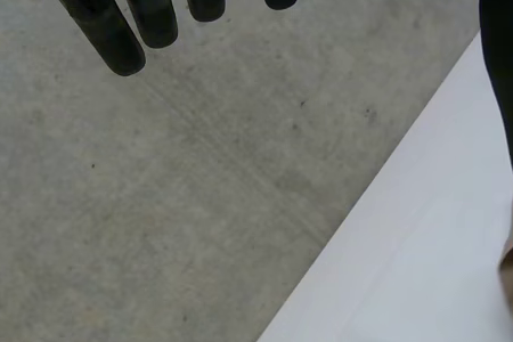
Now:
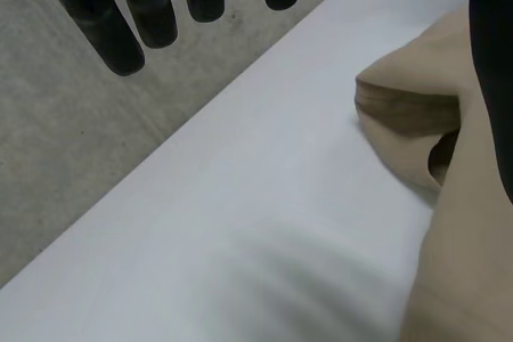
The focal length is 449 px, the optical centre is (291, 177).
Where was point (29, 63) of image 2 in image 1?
[202, 190]
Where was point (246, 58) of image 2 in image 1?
[387, 147]
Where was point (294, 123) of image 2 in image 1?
[474, 192]
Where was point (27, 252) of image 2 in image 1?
out of view
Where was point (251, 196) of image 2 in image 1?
[457, 275]
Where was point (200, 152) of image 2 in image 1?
[373, 244]
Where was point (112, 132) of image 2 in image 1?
[279, 242]
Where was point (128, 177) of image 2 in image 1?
[300, 284]
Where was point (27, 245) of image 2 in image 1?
out of view
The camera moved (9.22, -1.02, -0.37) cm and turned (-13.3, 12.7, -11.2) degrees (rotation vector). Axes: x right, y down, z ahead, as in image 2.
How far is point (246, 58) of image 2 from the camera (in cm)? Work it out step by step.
In image 1: (387, 147)
Lens distortion: small
Corrected for the turn = (387, 147) rotated by (13.3, -12.7, 11.2) degrees = (302, 51)
Disparity in x = 302 - 246 = 56 px
Pixels from centre = 302 - 291 = 11 px
Depth = (focal length * move right - pixels from centre * move ahead) / disparity = (449 * 9.22 - 11 * (-0.37)) / 56 = (4139.78 - (-4.07)) / 56 = 4143.85 / 56 = 74.0 cm
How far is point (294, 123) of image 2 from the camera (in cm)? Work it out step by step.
In image 1: (474, 192)
Lens distortion: small
Corrected for the turn = (474, 192) rotated by (13.3, -12.7, 11.2) degrees = (371, 114)
Disparity in x = 371 - 294 = 77 px
Pixels from centre = 371 - 291 = 80 px
Depth = (focal length * move right - pixels from centre * move ahead) / disparity = (449 * 9.22 - 80 * (-0.37)) / 77 = (4139.78 - (-29.6)) / 77 = 4169.38 / 77 = 54.1 cm
